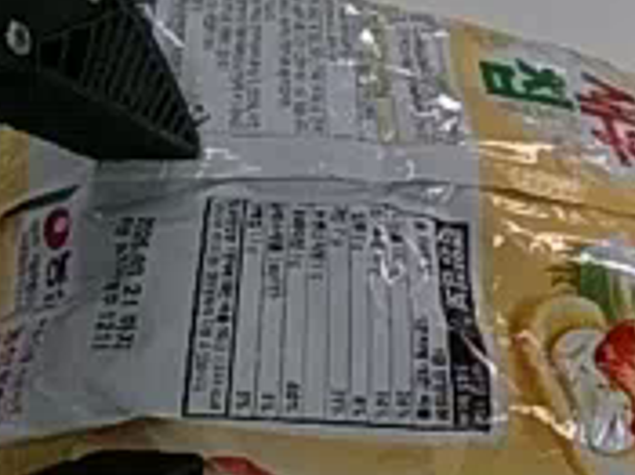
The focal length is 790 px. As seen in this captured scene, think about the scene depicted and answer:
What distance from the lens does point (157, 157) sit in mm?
193

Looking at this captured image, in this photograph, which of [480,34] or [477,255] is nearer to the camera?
[477,255]

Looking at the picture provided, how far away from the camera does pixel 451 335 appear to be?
7.10 inches

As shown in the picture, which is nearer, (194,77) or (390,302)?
(390,302)

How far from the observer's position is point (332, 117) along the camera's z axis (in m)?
0.211

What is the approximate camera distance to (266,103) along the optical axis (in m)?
0.210

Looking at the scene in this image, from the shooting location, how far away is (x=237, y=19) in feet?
0.760

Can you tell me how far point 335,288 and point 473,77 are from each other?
0.091 meters

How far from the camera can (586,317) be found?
19.0 cm

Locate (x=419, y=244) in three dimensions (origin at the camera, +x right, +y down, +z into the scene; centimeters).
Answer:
(2.5, 0.2, 19.1)

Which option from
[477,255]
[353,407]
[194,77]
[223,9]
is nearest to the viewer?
[353,407]

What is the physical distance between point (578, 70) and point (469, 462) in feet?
0.470

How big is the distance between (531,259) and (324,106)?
0.067 metres

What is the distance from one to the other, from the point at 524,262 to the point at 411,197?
0.107 feet

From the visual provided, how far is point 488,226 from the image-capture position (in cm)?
19.7

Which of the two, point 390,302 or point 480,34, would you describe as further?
point 480,34

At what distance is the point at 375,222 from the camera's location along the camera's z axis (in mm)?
192

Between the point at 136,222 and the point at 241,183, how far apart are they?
25 millimetres

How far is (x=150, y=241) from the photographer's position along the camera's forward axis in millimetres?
181

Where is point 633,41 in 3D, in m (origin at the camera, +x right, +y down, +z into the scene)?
(0.153, -0.096, 0.371)

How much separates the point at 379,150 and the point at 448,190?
0.067ft

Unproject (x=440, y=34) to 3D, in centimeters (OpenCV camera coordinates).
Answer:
(3.9, -6.3, 24.6)

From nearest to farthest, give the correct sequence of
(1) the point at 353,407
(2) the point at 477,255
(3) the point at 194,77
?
(1) the point at 353,407 < (2) the point at 477,255 < (3) the point at 194,77
